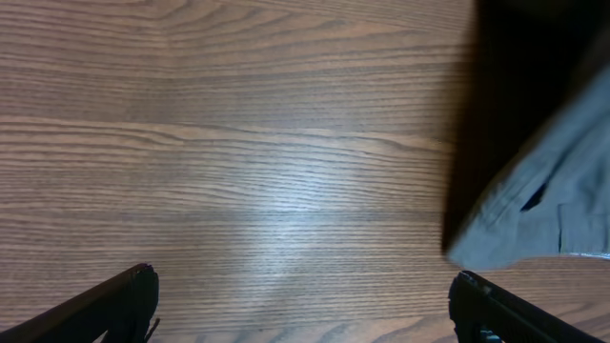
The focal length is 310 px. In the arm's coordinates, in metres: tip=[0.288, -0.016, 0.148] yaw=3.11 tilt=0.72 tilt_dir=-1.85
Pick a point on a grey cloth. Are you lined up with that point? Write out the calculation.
Grey cloth: pixel (519, 227)
Going straight down, the gripper lands at: (262, 260)
Gap right in the image: about 0.246 m
Gap up in the image: about 0.031 m
Image right, in the arm's axes = (cos(yaw), sin(yaw)) = (cos(3.11), sin(3.11)) = (-1.000, 0.032)
Image up, in the arm's axes = (-sin(yaw), cos(yaw)) = (-0.032, -1.000)
Move = gap right * image right + gap up * image up = 0.246 * (-1.000, 0.032) + 0.031 * (-0.032, -1.000) = (-0.247, -0.023) m
New position = tip + move = (0.288, -0.016) + (-0.247, -0.023) = (0.041, -0.039) m
Length of the move = sqrt((-0.247)^2 + (-0.023)^2) = 0.248 m
Lined up (within 0.02 m)? 0.248 >= 0.02, so no
